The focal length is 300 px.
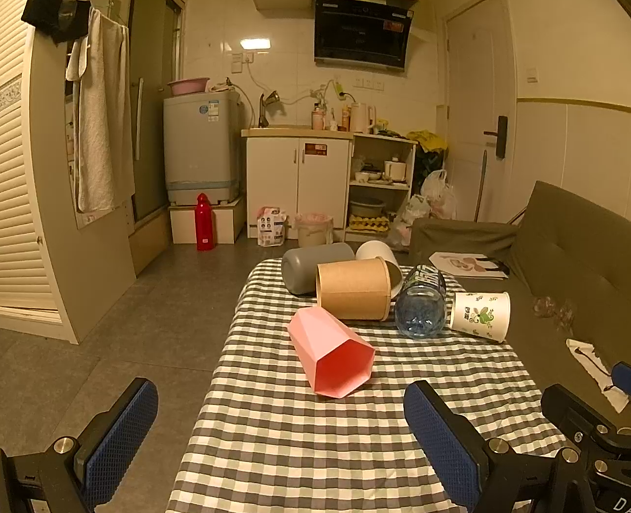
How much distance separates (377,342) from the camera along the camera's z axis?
0.360 meters

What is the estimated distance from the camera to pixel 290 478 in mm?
185

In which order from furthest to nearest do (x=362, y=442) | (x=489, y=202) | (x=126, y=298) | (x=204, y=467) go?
(x=489, y=202), (x=126, y=298), (x=362, y=442), (x=204, y=467)

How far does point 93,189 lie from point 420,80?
2.466 metres

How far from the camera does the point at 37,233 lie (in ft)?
2.445

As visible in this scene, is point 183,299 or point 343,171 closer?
point 183,299

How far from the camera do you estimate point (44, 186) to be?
73.5 cm

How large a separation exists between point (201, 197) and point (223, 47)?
1371mm

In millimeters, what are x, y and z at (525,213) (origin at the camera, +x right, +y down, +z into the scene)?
(977, -232, 1142)

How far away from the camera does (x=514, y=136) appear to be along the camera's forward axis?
1.308 metres

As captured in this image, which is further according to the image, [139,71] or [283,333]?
[139,71]

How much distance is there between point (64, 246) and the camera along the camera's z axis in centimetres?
87.9

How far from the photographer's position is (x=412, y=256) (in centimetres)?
127.0

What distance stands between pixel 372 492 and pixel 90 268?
4.514 feet

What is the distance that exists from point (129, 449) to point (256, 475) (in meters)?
0.161

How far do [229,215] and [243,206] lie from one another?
22.0 centimetres

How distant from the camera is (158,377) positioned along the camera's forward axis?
2.868 feet

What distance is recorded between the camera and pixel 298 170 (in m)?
2.027

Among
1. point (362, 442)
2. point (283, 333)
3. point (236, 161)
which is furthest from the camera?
point (236, 161)

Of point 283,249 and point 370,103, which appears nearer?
point 283,249

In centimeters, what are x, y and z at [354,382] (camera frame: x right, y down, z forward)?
(4.1, 12.4, 28.0)

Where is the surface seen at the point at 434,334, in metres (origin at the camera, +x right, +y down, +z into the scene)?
(0.165, 0.100, 0.378)

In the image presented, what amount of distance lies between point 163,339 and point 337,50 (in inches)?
90.96
